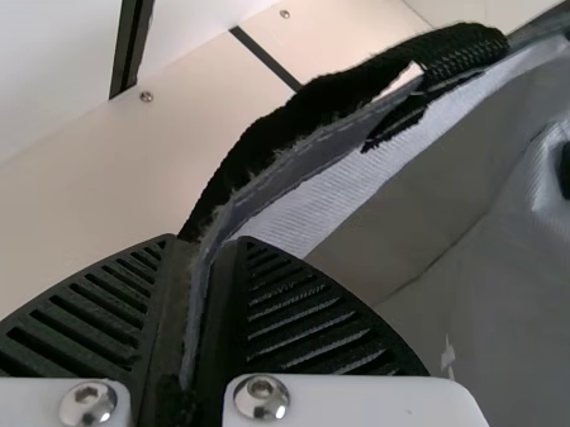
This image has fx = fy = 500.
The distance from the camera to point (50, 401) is 7 cm.
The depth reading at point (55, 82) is 41 cm.
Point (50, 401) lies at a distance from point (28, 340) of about 2 cm.
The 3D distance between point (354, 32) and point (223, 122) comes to 27 cm.
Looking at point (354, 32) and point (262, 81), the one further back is point (354, 32).
